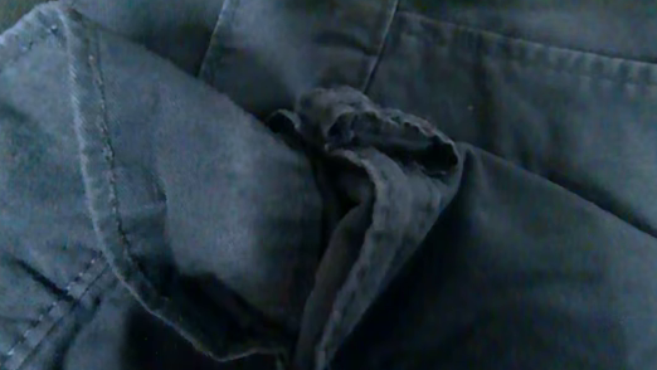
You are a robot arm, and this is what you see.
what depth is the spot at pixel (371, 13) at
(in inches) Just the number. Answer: 4.8
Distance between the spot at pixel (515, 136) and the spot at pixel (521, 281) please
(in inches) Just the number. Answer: 1.7
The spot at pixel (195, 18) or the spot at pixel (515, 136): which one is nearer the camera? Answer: spot at pixel (195, 18)
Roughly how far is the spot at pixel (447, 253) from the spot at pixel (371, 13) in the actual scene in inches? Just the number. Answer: 2.9
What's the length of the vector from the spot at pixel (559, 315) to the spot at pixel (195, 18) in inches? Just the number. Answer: 5.2
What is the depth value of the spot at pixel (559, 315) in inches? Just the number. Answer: 4.7
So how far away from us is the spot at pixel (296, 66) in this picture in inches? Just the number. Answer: 4.6
